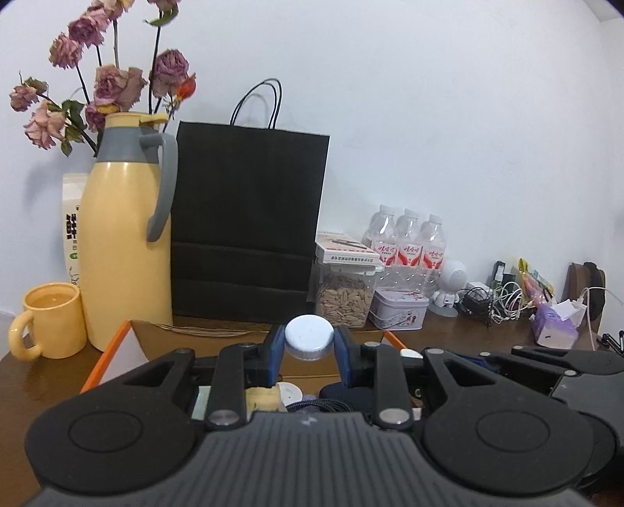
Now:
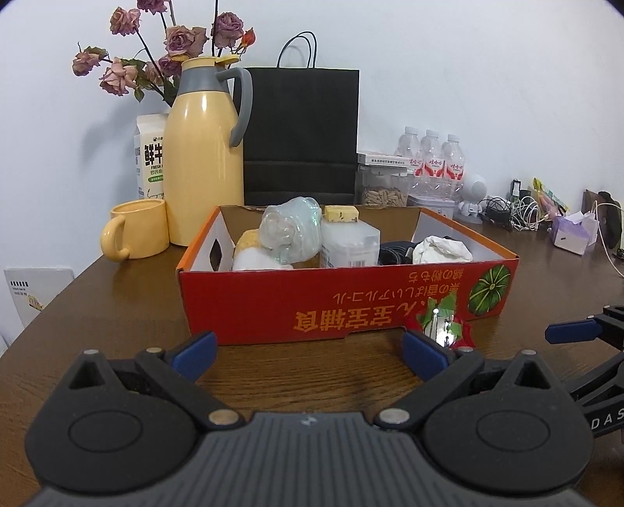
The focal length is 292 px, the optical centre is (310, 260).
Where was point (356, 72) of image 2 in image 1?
[325, 139]
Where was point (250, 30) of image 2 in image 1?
[191, 78]
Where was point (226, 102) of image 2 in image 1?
[149, 178]
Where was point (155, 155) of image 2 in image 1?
[77, 228]
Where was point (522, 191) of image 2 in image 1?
[505, 276]
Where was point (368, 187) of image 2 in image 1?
[326, 283]
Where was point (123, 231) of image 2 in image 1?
[33, 327]
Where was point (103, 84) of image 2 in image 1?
[27, 134]
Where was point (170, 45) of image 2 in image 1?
[98, 91]
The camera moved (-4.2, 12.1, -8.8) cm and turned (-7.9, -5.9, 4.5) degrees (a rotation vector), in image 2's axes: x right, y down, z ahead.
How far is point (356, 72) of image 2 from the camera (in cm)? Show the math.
In image 1: (325, 139)
Lens distortion: too large to triangulate
Depth ≈ 49.3 cm
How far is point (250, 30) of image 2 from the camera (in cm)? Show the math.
In image 1: (191, 78)
Lens distortion: too large to triangulate
Depth ≈ 36.6 cm
